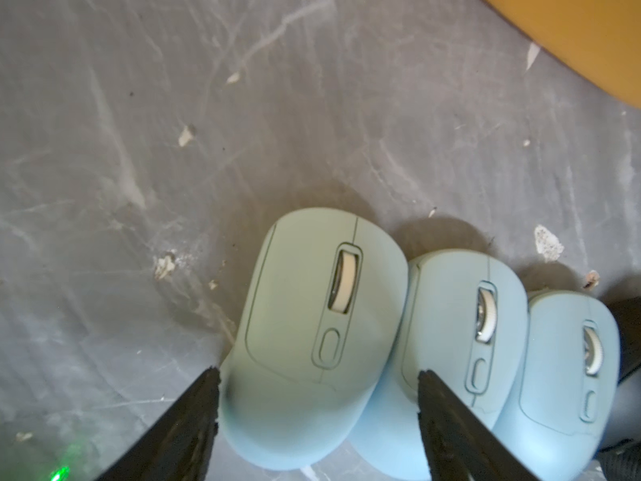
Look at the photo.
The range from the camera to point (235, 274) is 11.2 centimetres.
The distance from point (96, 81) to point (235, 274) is 7.8 centimetres.
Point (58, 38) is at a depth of 8.2 centimetres.
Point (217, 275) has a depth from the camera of 11.1 centimetres.
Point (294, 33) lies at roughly 9.3 centimetres from the camera.
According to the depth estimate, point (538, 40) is 10.3 centimetres from the camera.
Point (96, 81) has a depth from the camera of 8.7 centimetres.
